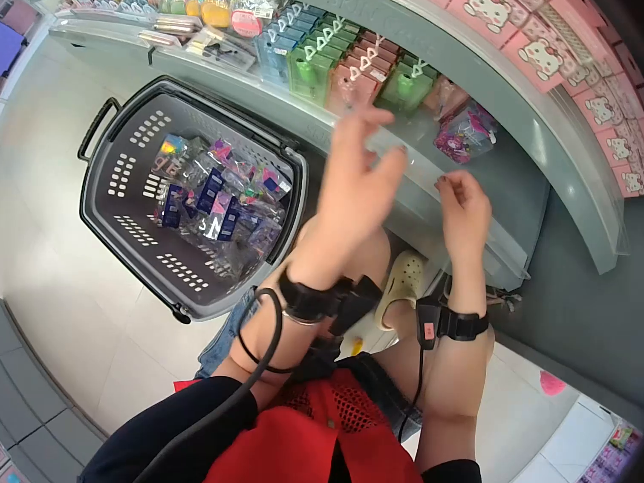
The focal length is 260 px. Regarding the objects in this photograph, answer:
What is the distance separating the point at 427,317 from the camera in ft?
1.012

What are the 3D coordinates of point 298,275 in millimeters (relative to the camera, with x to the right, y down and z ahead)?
(-21, 30, 235)

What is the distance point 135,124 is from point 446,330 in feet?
2.384

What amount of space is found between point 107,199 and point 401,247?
865mm

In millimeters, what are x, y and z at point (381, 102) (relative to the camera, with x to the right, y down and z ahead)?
(116, -256, 429)

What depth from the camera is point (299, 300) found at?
0.238 meters

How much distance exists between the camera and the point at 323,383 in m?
0.318

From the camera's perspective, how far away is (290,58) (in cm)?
30.7

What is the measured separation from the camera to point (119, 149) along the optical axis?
453 millimetres

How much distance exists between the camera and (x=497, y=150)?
444 millimetres

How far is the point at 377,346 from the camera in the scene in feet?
2.799

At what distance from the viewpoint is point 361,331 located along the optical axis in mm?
832

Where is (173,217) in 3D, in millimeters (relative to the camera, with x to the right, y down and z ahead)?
(-380, -64, 594)

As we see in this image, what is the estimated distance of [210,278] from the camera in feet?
1.801

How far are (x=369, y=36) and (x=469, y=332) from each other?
0.439m
